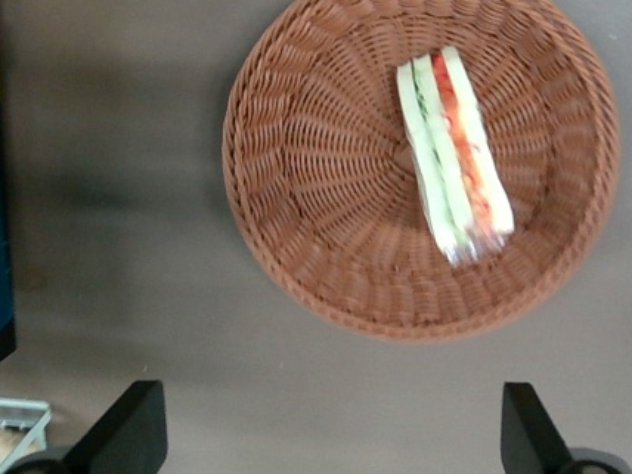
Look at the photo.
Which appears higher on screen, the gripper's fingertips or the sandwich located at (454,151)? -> the sandwich located at (454,151)
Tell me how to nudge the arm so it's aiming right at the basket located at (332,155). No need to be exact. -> left: 25 millimetres, up: 43 millimetres
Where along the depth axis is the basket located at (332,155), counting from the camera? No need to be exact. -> around 467 millimetres
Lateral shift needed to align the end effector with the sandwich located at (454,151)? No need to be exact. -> right: 63 millimetres
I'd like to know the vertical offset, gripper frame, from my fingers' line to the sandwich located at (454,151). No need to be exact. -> up: 52 millimetres
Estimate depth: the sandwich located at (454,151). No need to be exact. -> around 384 millimetres
